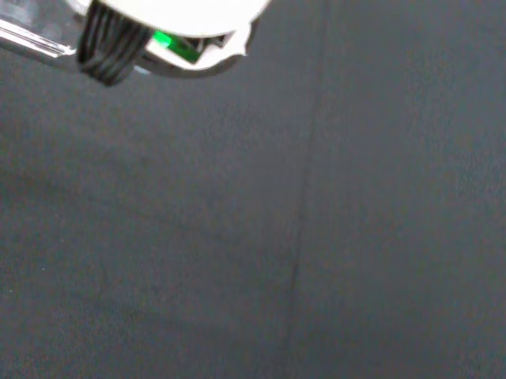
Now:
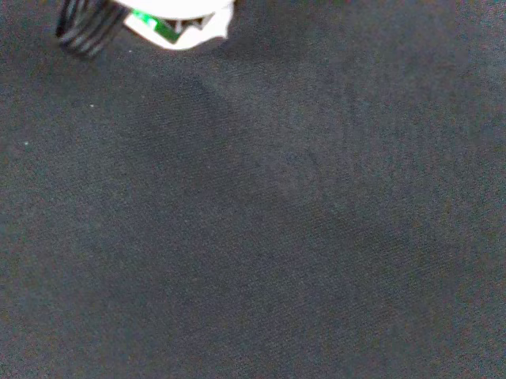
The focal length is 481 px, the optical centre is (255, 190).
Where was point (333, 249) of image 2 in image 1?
[162, 332]
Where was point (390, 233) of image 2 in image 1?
[192, 322]
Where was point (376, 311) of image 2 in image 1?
[183, 362]
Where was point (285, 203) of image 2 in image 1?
[139, 311]
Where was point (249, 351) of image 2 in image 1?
out of view
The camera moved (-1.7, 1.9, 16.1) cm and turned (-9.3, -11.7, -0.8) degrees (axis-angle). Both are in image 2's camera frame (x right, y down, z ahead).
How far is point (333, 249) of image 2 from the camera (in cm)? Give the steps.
Same point in image 1: (162, 332)
Lens distortion: small
With the camera's turn undone = (162, 332) rotated by (9.3, 11.7, 0.8) degrees = (262, 248)
Parallax in x = 262 - 333 = -71 px
Pixels from centre = 262 - 255 = 7 px
Depth = (focal length · move right - pixels from centre · move ahead) / parallax = (481 · (-1.7) - 7 · 16.1) / (-71) = (-817.7 - 112.7) / (-71) = -930.4 / (-71) = 13.1 cm
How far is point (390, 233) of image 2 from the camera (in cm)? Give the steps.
Same point in image 1: (192, 322)
Lens distortion: small
With the camera's turn undone = (192, 322) rotated by (9.3, 11.7, 0.8) degrees = (290, 240)
Parallax in x = 290 - 390 = -100 px
Pixels from centre = 290 - 255 = 35 px
Depth = (focal length · move right - pixels from centre · move ahead) / parallax = (481 · (-1.7) - 35 · 16.1) / (-100) = (-817.7 - 563.5) / (-100) = -1381.2 / (-100) = 13.8 cm
